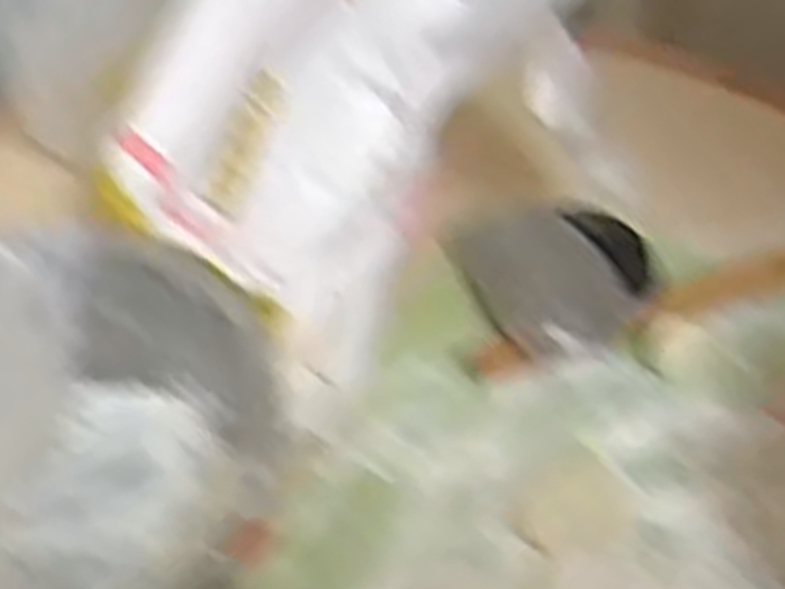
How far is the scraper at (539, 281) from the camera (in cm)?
92.5
